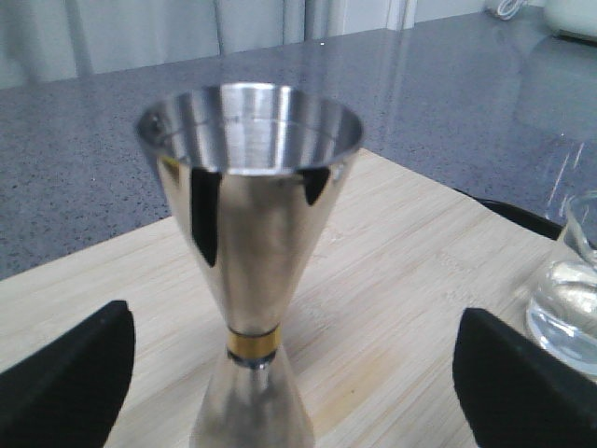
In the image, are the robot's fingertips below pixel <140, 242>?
Yes.

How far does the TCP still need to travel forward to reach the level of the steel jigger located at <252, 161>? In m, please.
Approx. 0.011 meters.

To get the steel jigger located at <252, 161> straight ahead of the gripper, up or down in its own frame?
Up.

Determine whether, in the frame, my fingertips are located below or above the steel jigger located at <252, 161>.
Below.

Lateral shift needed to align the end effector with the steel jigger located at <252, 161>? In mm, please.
11 millimeters to the left.

